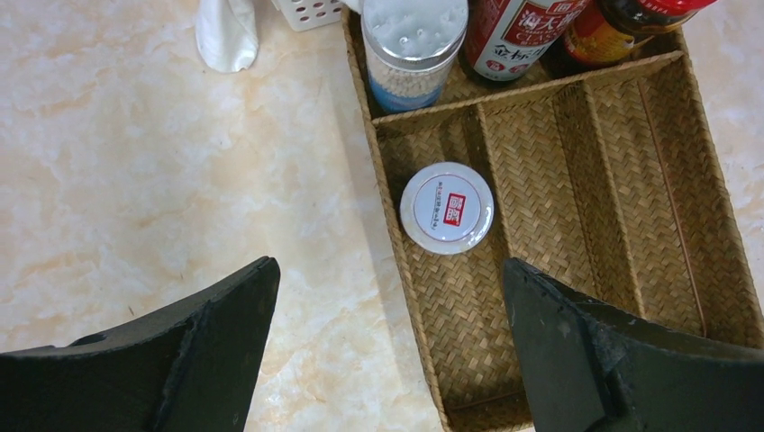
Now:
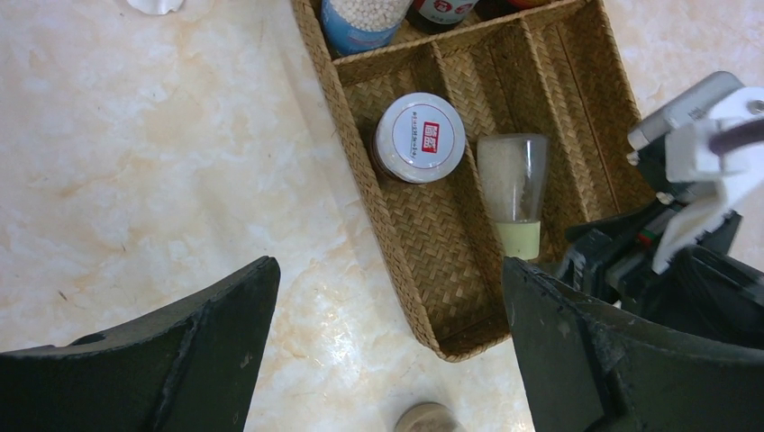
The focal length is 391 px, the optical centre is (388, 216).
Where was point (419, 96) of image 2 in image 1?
[447, 166]
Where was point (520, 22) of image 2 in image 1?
[582, 84]
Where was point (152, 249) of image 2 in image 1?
[204, 280]
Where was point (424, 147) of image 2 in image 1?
[447, 219]
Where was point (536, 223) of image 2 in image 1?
hidden
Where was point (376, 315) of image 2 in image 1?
[400, 373]
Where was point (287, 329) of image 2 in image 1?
[312, 372]
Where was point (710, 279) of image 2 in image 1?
moved
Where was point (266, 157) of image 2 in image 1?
[310, 206]
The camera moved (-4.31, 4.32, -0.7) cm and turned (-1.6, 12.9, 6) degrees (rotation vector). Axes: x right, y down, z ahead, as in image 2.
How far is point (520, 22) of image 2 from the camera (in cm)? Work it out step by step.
Match in image 1: (582, 84)
Lens distortion: small
Corrected for the turn = (582, 84) rotated by (1.6, -12.9, -6) degrees = (469, 68)
Shift in x = 469 - 520 = -51 px
Pixels from centre = 469 - 388 = 81 px
Depth = (focal length * move right - pixels from centre * move ahead) / shift = (391 * (-4.31) - 81 * (-0.7)) / (-51) = (-1685.21 - (-56.7)) / (-51) = -1628.51 / (-51) = 31.9 cm
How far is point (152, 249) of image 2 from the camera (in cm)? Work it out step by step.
Match in image 1: (204, 280)
Lens distortion: small
Corrected for the turn = (204, 280) rotated by (1.6, -12.9, -6) degrees = (92, 304)
Shift in x = 92 - 152 = -60 px
Pixels from centre = 92 - 388 = -296 px
Depth = (focal length * move right - pixels from centre * move ahead) / shift = (391 * (-4.31) - (-296) * (-0.7)) / (-60) = (-1685.21 - 207.2) / (-60) = -1892.41 / (-60) = 31.5 cm
